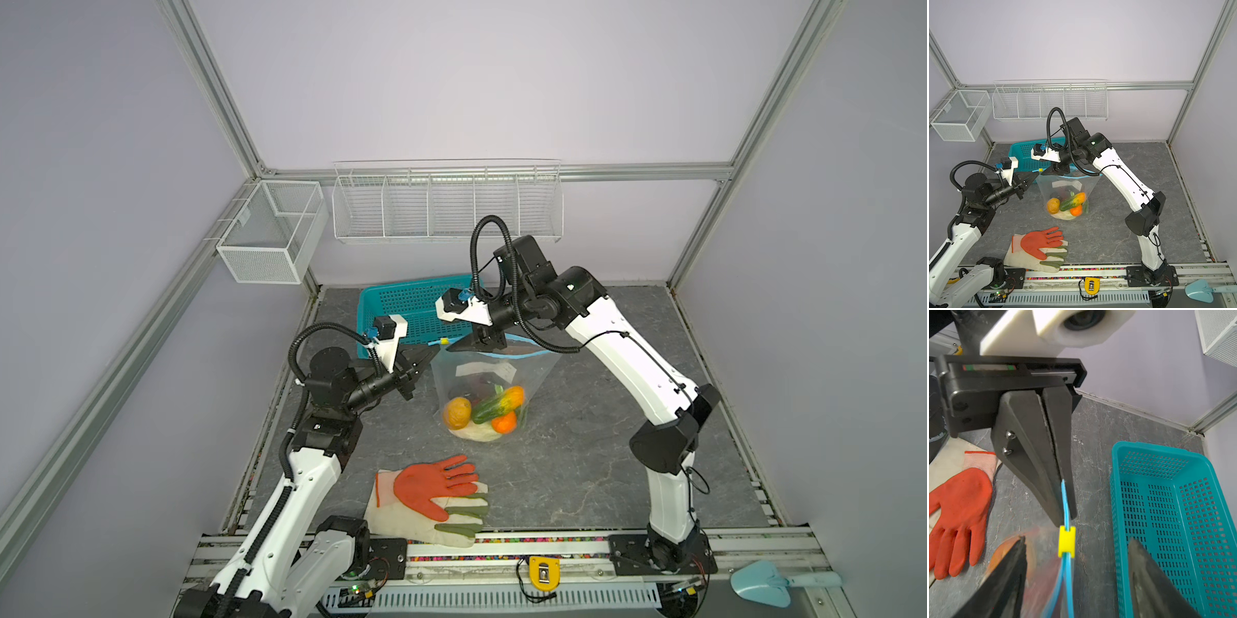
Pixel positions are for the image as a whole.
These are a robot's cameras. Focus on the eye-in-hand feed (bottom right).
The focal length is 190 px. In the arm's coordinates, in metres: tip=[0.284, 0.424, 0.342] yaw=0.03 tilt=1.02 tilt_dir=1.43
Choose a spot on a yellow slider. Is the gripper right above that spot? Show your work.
Yellow slider: pixel (1066, 541)
Spot straight below the gripper: (1072, 551)
Gap right in the picture ~ -0.003 m
Gap up in the picture ~ 0.004 m
Picture right, in the arm's axes = (cos(yaw), sin(yaw)) = (cos(0.03), sin(0.03)) = (1.000, 0.030)
Picture up, in the arm's axes = (-sin(yaw), cos(yaw)) = (-0.030, 1.000)
Move = gap right * picture right + gap up * picture up = -0.003 * (1.000, 0.030) + 0.004 * (-0.030, 1.000) = (-0.003, 0.004) m
New position = tip + move = (0.284, 0.424) + (-0.003, 0.004) = (0.281, 0.428) m
Length of the move = sqrt((-0.003)**2 + 0.004**2) = 0.005 m
Lined up (within 0.02 m)? 0.005 < 0.02, so yes
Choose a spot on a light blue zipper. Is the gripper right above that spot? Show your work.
Light blue zipper: pixel (1064, 505)
Spot straight below the gripper: (1072, 551)
Gap right in the picture ~ -0.004 m
Gap up in the picture ~ 0.022 m
Picture right, in the arm's axes = (cos(yaw), sin(yaw)) = (cos(0.03), sin(0.03)) = (1.000, 0.030)
Picture up, in the arm's axes = (-sin(yaw), cos(yaw)) = (-0.030, 1.000)
Move = gap right * picture right + gap up * picture up = -0.004 * (1.000, 0.030) + 0.022 * (-0.030, 1.000) = (-0.005, 0.022) m
New position = tip + move = (0.284, 0.424) + (-0.005, 0.022) = (0.279, 0.446) m
Length of the move = sqrt((-0.005)**2 + 0.022**2) = 0.023 m
Lined up (within 0.02 m)? 0.023 >= 0.02, so no
